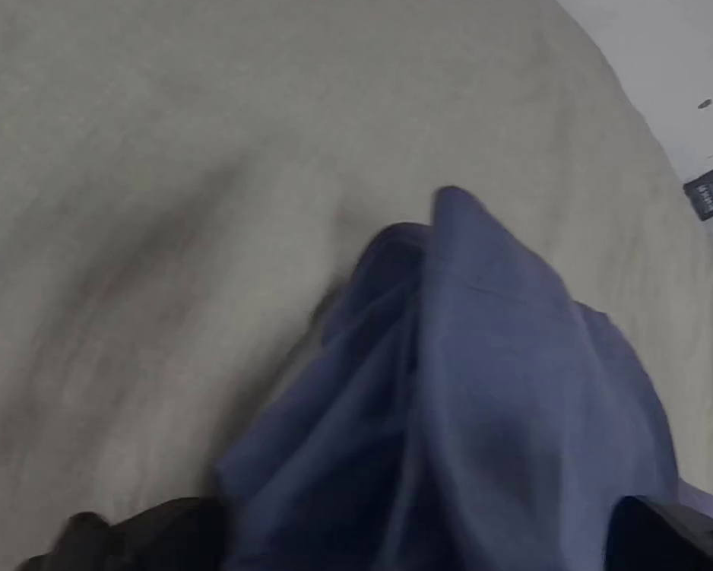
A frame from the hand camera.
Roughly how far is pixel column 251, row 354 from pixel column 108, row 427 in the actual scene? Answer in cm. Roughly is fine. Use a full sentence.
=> The segment joining pixel column 251, row 354 and pixel column 108, row 427 has a length of 4 cm.
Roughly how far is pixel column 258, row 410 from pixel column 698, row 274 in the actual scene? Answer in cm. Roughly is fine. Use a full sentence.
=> The segment joining pixel column 258, row 410 and pixel column 698, row 274 has a length of 73 cm.
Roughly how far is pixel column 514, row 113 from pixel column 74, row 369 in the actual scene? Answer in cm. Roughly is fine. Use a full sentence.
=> The segment joining pixel column 514, row 113 and pixel column 74, row 369 has a length of 29 cm.
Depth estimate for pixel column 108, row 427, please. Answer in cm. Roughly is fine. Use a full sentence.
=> In this image, the depth of pixel column 108, row 427 is roughly 9 cm.
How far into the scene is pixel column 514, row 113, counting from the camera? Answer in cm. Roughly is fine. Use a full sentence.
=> In camera coordinates, pixel column 514, row 113 has a depth of 28 cm.
